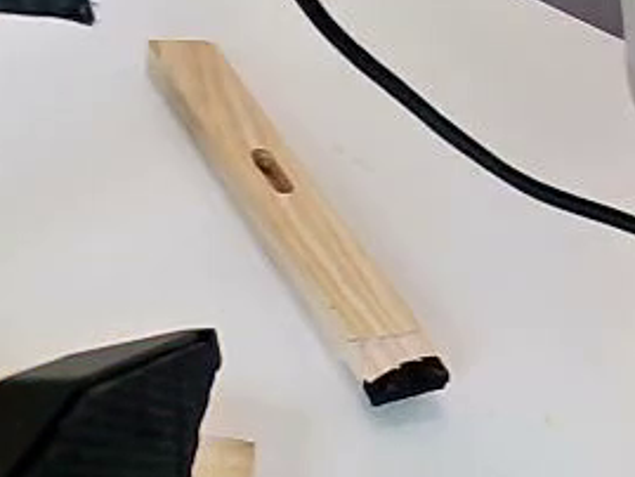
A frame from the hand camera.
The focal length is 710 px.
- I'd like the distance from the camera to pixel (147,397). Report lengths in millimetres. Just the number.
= 81
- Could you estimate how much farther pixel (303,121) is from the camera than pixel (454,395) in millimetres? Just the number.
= 120
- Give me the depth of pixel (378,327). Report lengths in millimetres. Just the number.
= 294
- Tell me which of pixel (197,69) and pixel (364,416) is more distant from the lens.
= pixel (197,69)
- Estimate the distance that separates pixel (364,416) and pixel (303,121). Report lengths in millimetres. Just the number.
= 198
